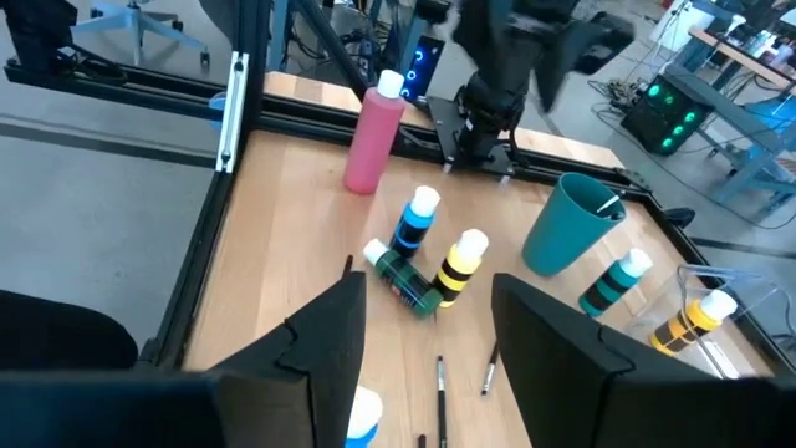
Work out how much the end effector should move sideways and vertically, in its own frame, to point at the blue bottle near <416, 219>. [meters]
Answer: right: 0.010 and down: 0.096
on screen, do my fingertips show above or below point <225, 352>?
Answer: above
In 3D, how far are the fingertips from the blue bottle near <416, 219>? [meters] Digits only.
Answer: 0.326
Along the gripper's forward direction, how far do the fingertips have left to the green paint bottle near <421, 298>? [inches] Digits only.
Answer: 10.6
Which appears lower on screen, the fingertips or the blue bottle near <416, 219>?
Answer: the fingertips
